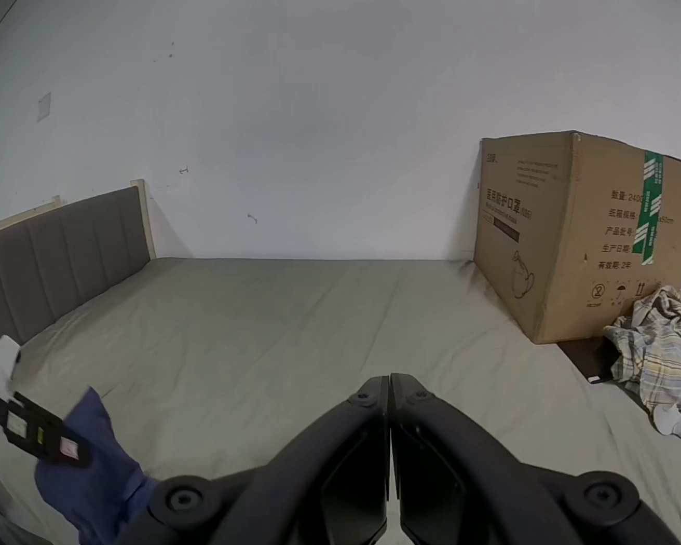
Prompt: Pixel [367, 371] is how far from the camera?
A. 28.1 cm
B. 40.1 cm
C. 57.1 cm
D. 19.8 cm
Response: C

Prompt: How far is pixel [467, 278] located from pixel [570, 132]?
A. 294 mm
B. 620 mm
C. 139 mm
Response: B

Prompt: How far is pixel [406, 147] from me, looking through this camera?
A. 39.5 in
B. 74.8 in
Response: A

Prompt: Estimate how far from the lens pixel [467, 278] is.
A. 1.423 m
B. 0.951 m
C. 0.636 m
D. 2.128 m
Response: B

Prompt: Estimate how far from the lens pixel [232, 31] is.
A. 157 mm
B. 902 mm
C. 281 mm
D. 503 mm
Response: B

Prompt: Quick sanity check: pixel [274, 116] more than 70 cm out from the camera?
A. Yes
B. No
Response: A

